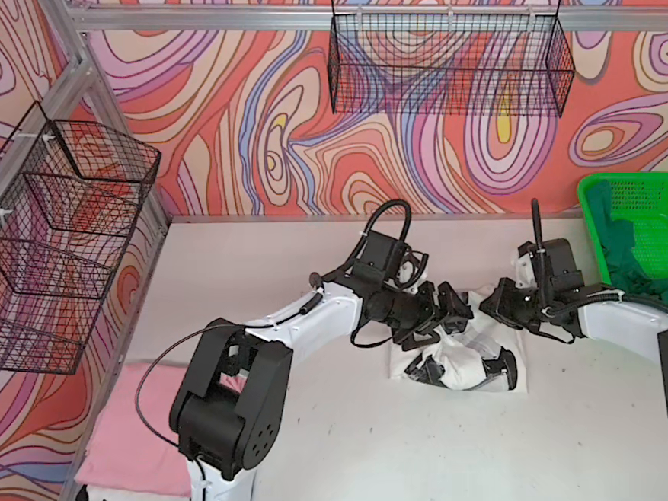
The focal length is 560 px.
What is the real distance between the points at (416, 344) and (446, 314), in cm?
10.1
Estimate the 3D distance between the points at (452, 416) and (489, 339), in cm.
15.1
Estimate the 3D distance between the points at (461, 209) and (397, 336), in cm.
48.1
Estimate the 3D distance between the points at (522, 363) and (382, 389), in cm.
24.9
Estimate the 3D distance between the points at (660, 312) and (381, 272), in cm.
36.3
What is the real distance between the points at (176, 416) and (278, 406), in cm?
9.7
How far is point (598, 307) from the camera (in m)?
0.716
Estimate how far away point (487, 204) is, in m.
1.278
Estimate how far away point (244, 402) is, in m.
0.532
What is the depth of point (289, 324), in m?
0.598
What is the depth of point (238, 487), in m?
0.554
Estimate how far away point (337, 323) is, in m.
0.687
